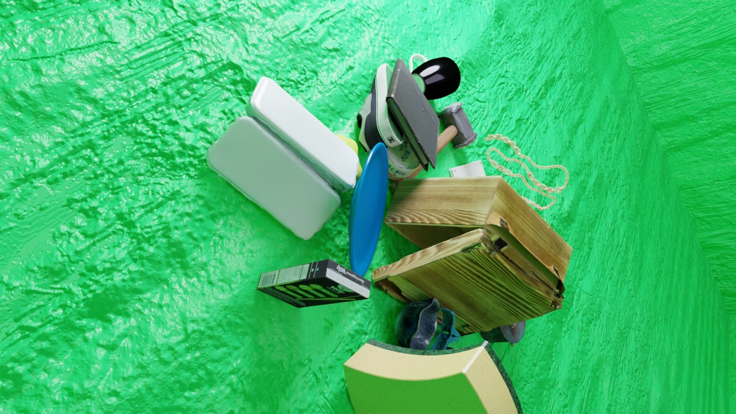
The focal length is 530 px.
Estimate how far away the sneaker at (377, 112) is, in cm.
99.3
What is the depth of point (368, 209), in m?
0.848
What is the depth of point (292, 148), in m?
0.744
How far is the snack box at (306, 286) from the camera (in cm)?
73.1
